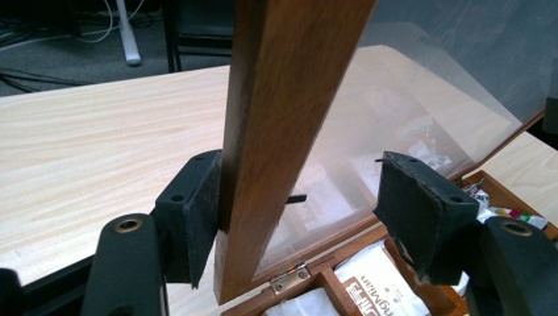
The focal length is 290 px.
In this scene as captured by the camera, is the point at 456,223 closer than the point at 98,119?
Yes

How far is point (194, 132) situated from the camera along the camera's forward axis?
12.38 inches

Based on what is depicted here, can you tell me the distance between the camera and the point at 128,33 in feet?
5.132

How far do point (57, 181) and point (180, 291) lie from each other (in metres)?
0.151

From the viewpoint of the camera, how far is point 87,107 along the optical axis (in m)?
0.316

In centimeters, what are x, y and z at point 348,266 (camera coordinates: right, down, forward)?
(4.6, 7.2, 18.9)

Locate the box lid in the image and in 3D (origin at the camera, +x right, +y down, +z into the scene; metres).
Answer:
[277,132], at (0.000, -0.005, 0.060)

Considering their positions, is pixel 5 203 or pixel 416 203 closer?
pixel 416 203

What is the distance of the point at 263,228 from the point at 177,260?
0.028 metres

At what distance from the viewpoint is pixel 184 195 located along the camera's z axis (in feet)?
0.233

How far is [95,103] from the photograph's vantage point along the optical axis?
32.3 centimetres

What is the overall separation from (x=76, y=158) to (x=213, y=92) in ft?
0.566

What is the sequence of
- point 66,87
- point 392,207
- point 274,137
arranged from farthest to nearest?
point 66,87 → point 392,207 → point 274,137

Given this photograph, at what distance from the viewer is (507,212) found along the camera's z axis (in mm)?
243

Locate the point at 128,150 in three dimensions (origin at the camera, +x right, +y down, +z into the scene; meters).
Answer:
(-0.149, -0.007, 0.282)

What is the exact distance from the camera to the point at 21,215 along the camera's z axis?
219 mm

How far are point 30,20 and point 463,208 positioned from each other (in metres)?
1.892

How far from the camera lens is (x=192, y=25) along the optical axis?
3.192 feet
